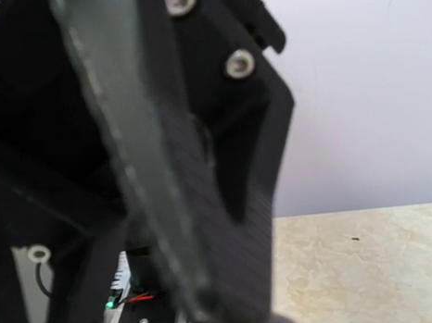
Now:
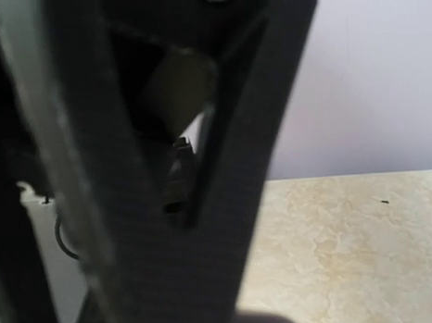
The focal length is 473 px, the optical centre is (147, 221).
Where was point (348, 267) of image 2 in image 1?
[319, 304]
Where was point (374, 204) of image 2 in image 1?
[345, 242]
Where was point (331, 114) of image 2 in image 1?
[302, 155]
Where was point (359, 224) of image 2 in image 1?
[330, 261]
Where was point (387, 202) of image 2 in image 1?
[358, 239]
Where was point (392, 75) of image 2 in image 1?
[360, 116]
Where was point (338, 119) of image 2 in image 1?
[309, 160]
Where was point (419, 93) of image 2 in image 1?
[386, 133]
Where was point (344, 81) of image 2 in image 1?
[314, 124]
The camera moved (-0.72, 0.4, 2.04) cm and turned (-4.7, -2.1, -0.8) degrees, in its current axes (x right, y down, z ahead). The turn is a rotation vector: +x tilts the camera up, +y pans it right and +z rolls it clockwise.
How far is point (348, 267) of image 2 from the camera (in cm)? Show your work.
Match in image 1: (319, 304)
Lens distortion: too large to triangulate
Estimated depth ≈ 50.1 cm
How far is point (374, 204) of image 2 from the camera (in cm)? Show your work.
Match in image 1: (345, 242)
Lens distortion: too large to triangulate
Estimated depth ≈ 59.6 cm
